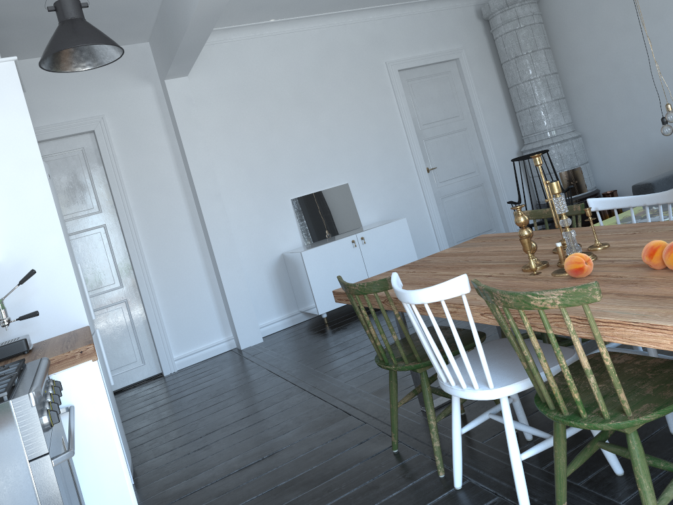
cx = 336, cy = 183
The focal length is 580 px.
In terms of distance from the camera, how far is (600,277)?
182 centimetres

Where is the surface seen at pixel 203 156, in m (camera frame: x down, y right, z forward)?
(-0.26, -1.27, 5.54)

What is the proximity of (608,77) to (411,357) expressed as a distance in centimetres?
541

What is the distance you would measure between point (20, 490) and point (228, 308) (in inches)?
153

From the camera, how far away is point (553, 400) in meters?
1.69

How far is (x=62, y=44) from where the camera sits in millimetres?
2578

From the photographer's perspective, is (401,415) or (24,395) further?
(401,415)

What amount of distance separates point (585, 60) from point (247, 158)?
13.6 ft

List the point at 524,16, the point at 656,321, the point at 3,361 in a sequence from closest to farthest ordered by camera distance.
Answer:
the point at 656,321 → the point at 3,361 → the point at 524,16

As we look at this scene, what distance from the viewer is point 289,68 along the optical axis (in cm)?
624

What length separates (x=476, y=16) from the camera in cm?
741

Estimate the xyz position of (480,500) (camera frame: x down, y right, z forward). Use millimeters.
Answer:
(1132, 513, 2067)

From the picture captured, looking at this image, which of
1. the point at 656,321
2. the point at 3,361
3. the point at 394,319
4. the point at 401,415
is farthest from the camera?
the point at 394,319

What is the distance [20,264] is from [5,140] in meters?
0.65

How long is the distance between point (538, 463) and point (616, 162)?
5443mm

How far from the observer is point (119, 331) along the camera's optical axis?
17.3 ft

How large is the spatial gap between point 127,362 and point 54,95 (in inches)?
99.1

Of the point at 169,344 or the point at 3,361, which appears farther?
the point at 169,344

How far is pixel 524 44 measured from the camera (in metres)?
6.92

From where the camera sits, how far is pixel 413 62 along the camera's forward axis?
689 centimetres

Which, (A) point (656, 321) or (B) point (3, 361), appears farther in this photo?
(B) point (3, 361)

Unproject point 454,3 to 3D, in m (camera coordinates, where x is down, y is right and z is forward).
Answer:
(-2.26, 1.48, 7.27)

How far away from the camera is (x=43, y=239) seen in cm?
306
